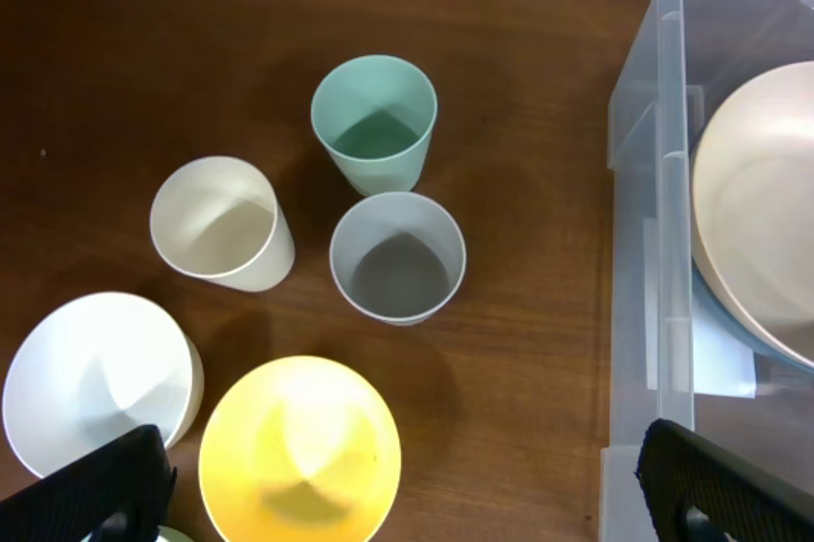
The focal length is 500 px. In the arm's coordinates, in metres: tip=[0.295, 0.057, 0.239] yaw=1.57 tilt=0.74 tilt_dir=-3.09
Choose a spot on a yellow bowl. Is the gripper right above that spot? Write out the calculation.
Yellow bowl: at (302, 454)
Where the gripper would land: (424, 429)
Offset right in the picture ~ -0.081 m
Offset up in the picture ~ -0.017 m
Picture right, in the arm's axes = (cos(yaw), sin(yaw)) = (cos(1.57), sin(1.57)) = (0.001, 1.000)
Picture up, in the arm's axes = (-sin(yaw), cos(yaw)) = (-1.000, 0.001)
Move = offset right * picture right + offset up * picture up = -0.081 * (0.001, 1.000) + (-0.017) * (-1.000, 0.001) = (0.017, -0.081) m
Target = tip + move = (0.295, 0.057) + (0.017, -0.081) = (0.312, -0.024) m
Length of the move = sqrt(0.017**2 + (-0.081)**2) = 0.083 m
Lined up (within 0.02 m)? 0.083 >= 0.02, so no
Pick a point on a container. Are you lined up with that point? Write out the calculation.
Container: at (810, 425)
Where the gripper would land: (424, 429)
Offset right in the picture ~ 0.257 m
Offset up in the picture ~ 0.004 m
Picture right, in the arm's axes = (cos(yaw), sin(yaw)) = (cos(1.57), sin(1.57)) = (0.001, 1.000)
Picture up, in the arm's axes = (-sin(yaw), cos(yaw)) = (-1.000, 0.001)
Move = offset right * picture right + offset up * picture up = 0.257 * (0.001, 1.000) + 0.004 * (-1.000, 0.001) = (-0.004, 0.257) m
Target = tip + move = (0.295, 0.057) + (-0.004, 0.257) = (0.291, 0.314) m
Length of the move = sqrt((-0.004)**2 + 0.257**2) = 0.257 m
Lined up (within 0.02 m)? 0.257 >= 0.02, so no
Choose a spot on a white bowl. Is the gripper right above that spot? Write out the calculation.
White bowl: at (105, 370)
Where the gripper would land: (424, 429)
Offset right in the picture ~ -0.229 m
Offset up in the picture ~ 0.038 m
Picture right, in the arm's axes = (cos(yaw), sin(yaw)) = (cos(1.57), sin(1.57)) = (0.001, 1.000)
Picture up, in the arm's axes = (-sin(yaw), cos(yaw)) = (-1.000, 0.001)
Move = offset right * picture right + offset up * picture up = -0.229 * (0.001, 1.000) + 0.038 * (-1.000, 0.001) = (-0.038, -0.229) m
Target = tip + move = (0.295, 0.057) + (-0.038, -0.229) = (0.257, -0.172) m
Length of the move = sqrt((-0.038)**2 + (-0.229)**2) = 0.232 m
Lined up (within 0.02 m)? 0.232 >= 0.02, so no
